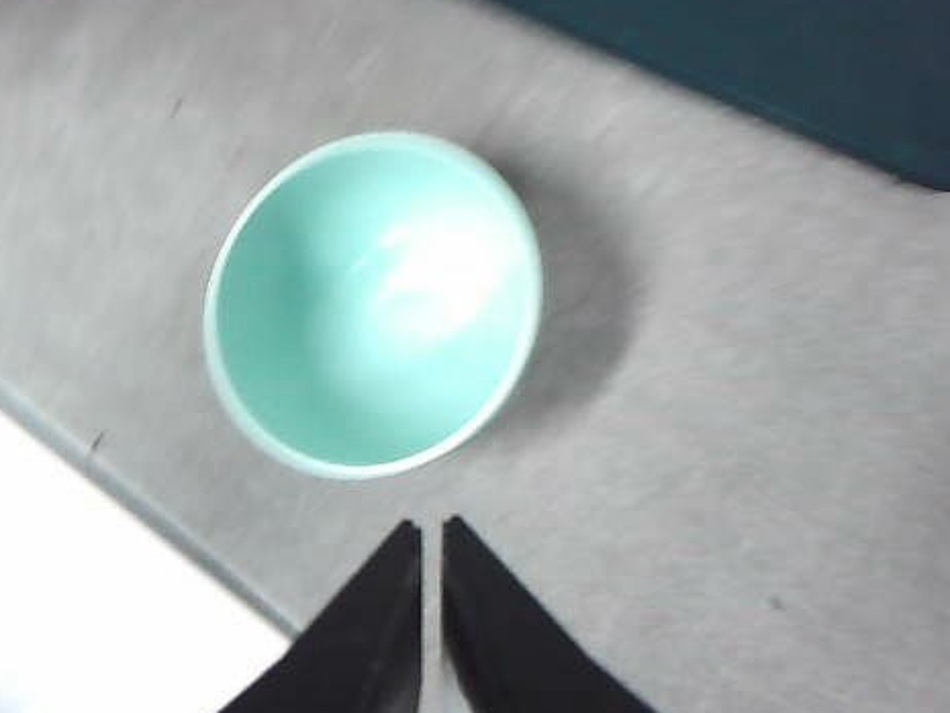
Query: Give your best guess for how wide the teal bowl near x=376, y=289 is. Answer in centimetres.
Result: 12.0 centimetres
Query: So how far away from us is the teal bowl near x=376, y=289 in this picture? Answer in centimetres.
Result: 37.3 centimetres
